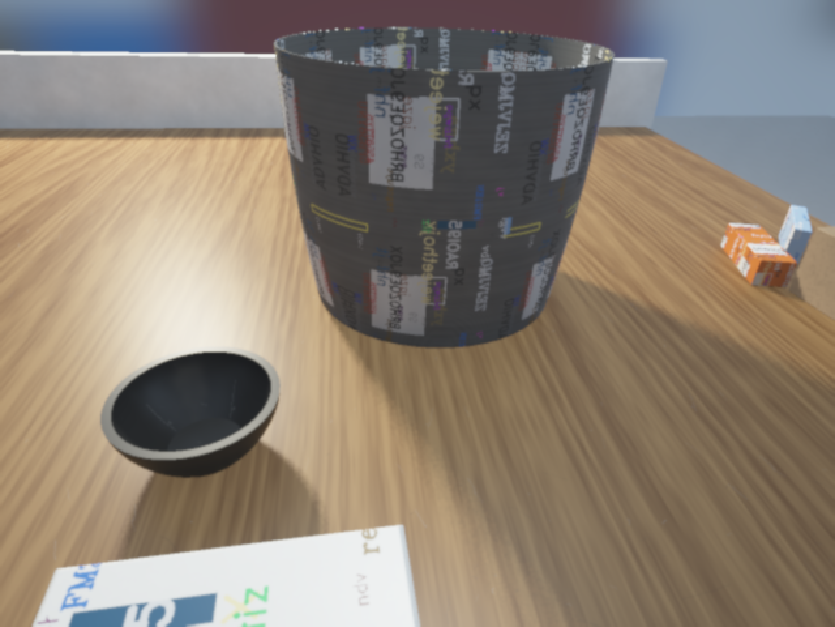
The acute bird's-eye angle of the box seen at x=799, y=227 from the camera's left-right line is 63°.
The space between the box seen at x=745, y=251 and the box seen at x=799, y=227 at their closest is 0.018 m.
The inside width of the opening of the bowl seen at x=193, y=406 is 0.079 m.
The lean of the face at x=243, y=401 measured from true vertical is 37°.
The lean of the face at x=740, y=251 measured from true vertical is 0°.
